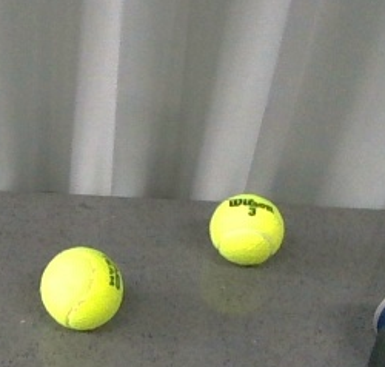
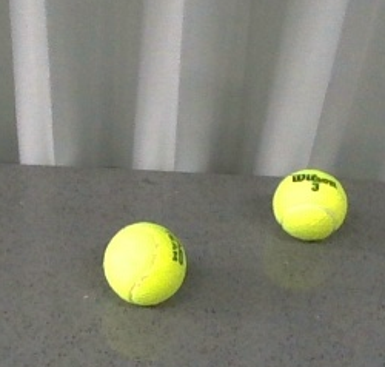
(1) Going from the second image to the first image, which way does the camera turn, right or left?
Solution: Right.
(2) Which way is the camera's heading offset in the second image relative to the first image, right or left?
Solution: Left.
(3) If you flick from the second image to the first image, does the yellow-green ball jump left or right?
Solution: Left.
